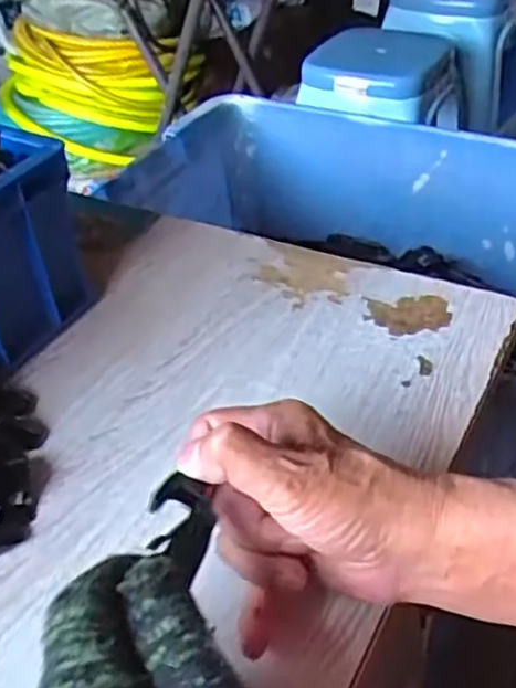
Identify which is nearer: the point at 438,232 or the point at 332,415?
the point at 332,415

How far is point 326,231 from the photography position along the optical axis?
38.51 inches

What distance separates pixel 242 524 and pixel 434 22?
1.698 m

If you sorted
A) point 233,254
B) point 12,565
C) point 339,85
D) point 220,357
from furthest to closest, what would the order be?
point 339,85 → point 233,254 → point 220,357 → point 12,565

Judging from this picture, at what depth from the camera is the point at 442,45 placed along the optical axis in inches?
67.39

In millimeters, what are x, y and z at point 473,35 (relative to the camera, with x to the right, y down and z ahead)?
(520, -743, 1791)

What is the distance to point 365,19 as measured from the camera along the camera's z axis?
7.104ft

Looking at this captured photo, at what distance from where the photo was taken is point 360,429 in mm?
446

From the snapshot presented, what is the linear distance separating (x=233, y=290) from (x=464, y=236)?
0.434 meters

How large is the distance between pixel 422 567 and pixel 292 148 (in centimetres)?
69.6

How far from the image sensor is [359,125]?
2.869 feet

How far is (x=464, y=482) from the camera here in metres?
0.328

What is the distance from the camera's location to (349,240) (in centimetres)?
97.1

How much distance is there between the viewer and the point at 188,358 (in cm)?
51.6

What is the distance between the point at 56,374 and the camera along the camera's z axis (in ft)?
1.679

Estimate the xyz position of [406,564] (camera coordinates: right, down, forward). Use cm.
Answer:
(6.4, 9.5, 32.6)

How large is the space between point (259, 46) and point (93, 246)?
174.8cm

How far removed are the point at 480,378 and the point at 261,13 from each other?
1895mm

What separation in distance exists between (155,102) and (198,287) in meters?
1.418

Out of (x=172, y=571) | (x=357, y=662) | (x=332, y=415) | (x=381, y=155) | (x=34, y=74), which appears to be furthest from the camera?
(x=34, y=74)

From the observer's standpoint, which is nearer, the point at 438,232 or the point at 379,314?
the point at 379,314

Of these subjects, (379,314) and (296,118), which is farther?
(296,118)

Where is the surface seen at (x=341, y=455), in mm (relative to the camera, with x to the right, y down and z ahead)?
(37, 49, 332)
